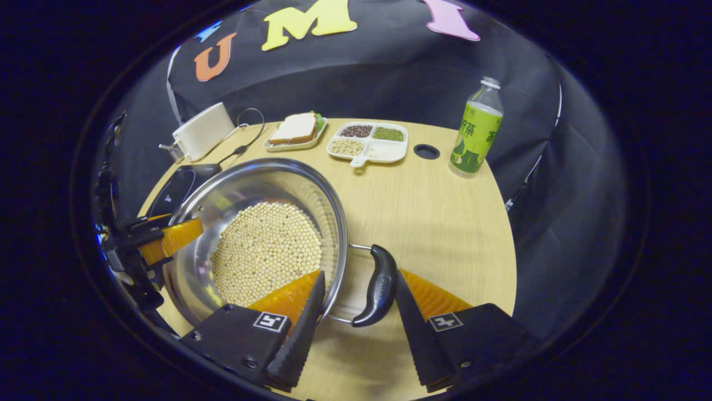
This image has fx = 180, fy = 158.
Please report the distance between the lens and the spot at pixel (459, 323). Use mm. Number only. 57
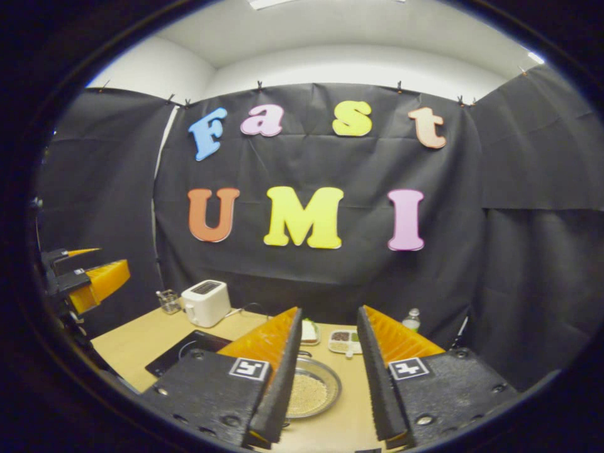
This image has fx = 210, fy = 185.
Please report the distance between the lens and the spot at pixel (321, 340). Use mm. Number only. 661
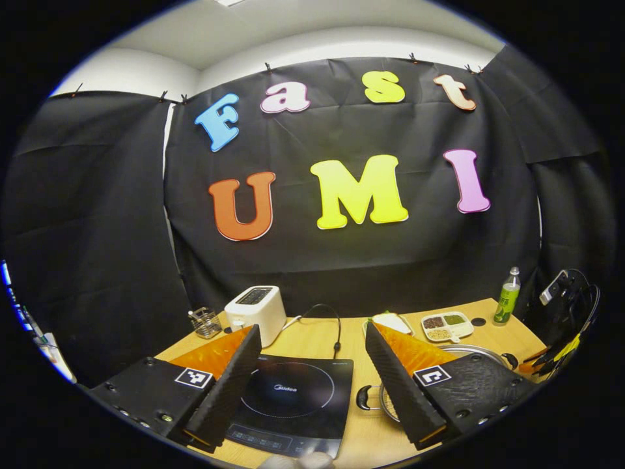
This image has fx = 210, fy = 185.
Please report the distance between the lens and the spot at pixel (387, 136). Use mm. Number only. 702
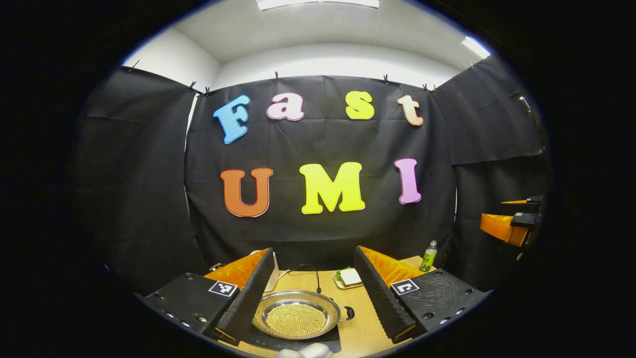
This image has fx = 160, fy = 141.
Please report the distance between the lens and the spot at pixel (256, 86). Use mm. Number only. 853
